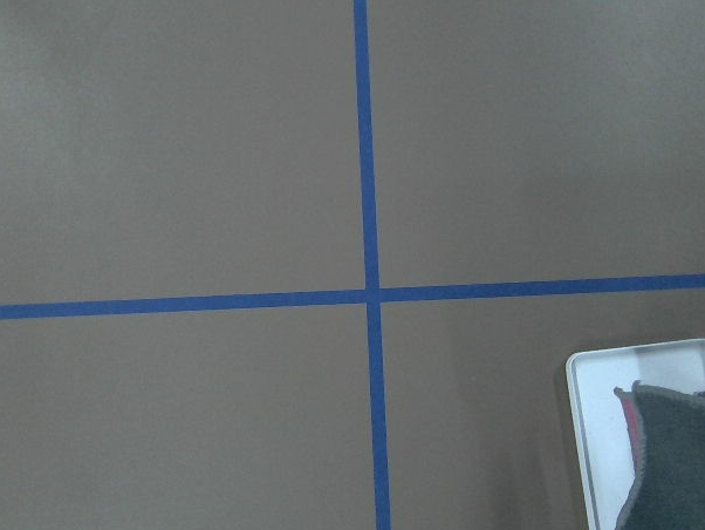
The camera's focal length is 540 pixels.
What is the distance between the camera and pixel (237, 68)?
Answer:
about 41.1 centimeters
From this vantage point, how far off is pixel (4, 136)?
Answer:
about 40.3 centimeters
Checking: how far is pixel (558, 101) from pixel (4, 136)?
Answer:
about 41.6 centimeters
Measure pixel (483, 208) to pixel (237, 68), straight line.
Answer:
about 21.2 centimeters
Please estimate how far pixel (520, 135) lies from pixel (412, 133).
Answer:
about 8.0 centimeters
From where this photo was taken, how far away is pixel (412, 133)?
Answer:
about 40.7 centimeters
